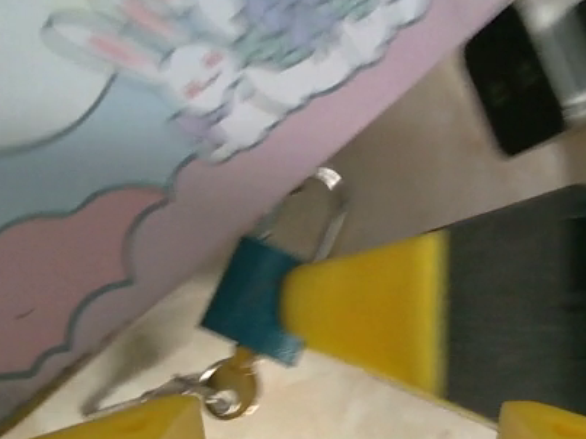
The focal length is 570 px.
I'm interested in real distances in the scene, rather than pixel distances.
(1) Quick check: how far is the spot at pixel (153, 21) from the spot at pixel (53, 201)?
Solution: 31 millimeters
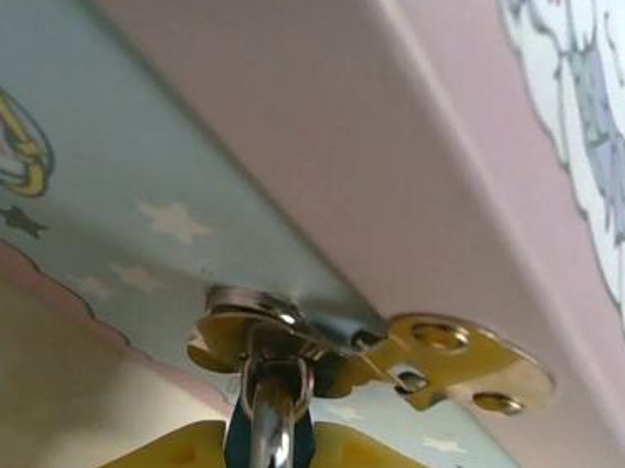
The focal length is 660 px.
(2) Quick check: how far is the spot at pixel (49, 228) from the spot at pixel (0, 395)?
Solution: 33 millimeters
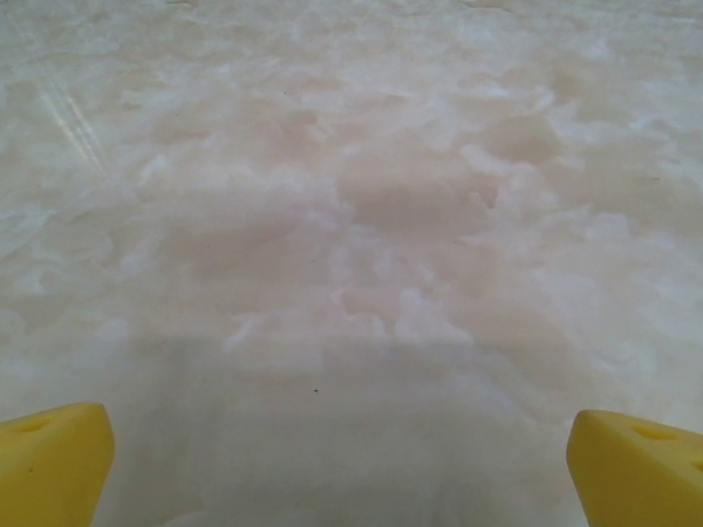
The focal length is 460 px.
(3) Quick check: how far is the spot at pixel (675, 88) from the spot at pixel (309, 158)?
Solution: 199 millimeters
